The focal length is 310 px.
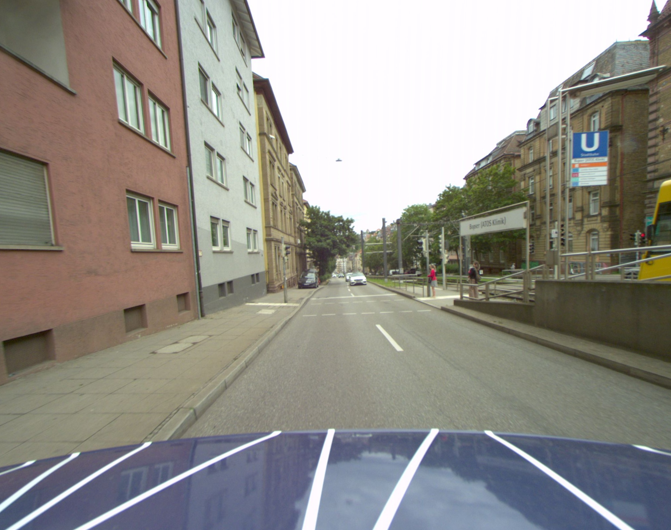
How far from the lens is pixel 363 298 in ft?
60.9

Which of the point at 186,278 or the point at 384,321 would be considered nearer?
the point at 186,278

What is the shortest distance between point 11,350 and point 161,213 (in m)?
4.90

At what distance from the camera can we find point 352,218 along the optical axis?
45.6 meters

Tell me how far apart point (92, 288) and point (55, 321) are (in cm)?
92

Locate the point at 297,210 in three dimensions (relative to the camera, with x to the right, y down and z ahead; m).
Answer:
(-5.20, -7.40, 42.04)

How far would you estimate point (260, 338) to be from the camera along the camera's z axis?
744 centimetres

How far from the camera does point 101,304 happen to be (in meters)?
5.73

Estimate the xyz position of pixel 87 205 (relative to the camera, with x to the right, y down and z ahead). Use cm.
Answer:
(-455, -108, 559)

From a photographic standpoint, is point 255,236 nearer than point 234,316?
No

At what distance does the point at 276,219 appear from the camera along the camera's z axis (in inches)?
991

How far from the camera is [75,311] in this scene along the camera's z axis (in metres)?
5.15

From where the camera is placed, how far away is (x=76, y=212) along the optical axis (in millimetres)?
5359

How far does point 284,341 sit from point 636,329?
21.6 feet

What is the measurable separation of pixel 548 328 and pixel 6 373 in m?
9.28

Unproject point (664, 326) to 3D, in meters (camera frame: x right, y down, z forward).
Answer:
(4.44, 0.84, 4.16)

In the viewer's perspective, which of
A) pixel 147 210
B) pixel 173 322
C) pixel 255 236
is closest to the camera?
pixel 147 210

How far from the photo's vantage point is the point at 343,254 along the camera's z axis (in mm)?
43096

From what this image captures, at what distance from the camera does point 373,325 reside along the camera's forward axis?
31.4 feet

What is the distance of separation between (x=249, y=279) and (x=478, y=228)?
36.9ft

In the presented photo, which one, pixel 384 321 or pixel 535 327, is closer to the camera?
pixel 535 327

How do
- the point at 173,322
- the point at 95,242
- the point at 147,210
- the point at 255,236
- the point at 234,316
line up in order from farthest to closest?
the point at 255,236, the point at 234,316, the point at 173,322, the point at 147,210, the point at 95,242

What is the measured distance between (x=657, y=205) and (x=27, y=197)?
12.5 metres
